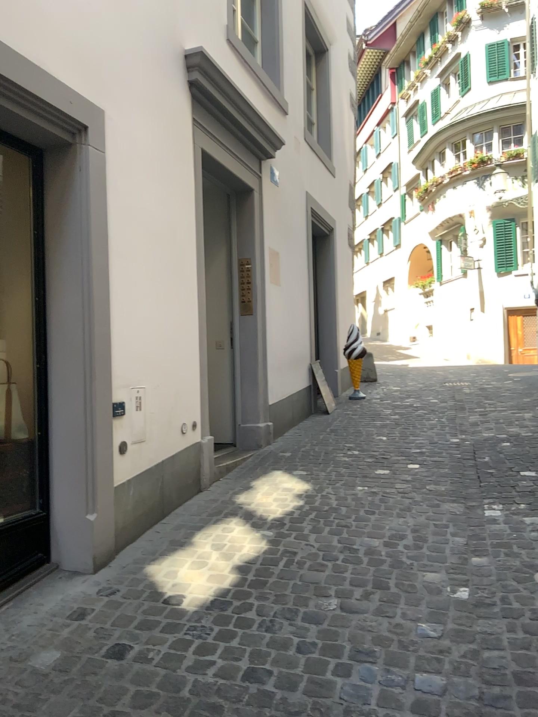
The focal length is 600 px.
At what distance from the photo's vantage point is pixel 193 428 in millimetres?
4078

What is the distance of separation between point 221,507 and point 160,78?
104 inches

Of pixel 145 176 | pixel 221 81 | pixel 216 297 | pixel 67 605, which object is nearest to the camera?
pixel 67 605

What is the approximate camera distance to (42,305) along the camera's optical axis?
120 inches

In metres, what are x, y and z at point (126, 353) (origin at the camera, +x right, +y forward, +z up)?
(-0.77, 3.21, 0.02)

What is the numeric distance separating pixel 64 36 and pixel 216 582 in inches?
103

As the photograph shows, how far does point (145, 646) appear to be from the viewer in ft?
7.20

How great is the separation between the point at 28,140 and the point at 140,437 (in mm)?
1647

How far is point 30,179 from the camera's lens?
3168 mm

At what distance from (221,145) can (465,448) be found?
3.07 metres

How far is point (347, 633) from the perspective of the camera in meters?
2.24

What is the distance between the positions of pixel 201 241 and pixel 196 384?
1.04m

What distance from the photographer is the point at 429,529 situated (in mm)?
3174

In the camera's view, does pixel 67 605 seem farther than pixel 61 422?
No

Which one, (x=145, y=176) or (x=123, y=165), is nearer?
(x=123, y=165)

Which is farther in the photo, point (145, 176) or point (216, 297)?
point (216, 297)

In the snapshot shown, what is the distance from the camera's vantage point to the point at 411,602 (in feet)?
8.02

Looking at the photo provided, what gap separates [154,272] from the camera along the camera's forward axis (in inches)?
139

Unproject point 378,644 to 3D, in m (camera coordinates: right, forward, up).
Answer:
(0.39, 2.16, -1.04)

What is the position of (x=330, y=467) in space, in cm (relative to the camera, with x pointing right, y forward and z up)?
(45, 445, -83)

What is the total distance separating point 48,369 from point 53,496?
0.61 m

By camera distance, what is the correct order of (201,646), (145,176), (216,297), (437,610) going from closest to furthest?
(201,646) → (437,610) → (145,176) → (216,297)

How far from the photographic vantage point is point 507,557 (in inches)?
110
